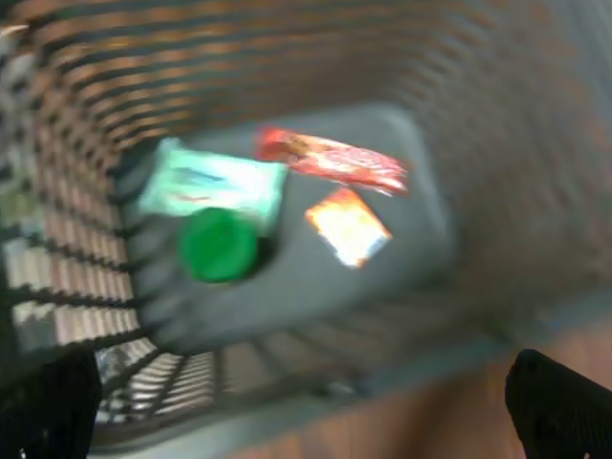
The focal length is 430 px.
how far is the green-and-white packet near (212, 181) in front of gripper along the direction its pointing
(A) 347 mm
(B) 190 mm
(A)

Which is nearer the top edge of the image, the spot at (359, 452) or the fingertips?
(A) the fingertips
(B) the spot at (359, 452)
(A)

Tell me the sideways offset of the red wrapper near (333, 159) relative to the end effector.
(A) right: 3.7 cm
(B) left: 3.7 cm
(A)

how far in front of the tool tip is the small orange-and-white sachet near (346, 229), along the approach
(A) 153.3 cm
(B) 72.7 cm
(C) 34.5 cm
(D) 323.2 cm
(C)

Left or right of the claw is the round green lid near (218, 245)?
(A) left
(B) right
(A)

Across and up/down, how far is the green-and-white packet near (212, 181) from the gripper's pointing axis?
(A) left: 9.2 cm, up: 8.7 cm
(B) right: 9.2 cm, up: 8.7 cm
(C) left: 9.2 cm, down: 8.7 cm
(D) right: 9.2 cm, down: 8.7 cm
(C)

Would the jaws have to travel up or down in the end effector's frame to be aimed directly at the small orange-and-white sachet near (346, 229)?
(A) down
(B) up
(A)

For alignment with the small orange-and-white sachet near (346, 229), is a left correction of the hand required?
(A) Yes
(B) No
(B)

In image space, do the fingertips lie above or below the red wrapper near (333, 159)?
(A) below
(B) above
(A)

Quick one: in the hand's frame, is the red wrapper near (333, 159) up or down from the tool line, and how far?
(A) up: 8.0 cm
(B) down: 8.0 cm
(B)

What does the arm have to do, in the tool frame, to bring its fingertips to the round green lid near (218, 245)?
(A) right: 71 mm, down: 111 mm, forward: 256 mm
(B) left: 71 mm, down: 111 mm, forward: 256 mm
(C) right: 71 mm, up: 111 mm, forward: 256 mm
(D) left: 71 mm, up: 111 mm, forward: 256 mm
(B)

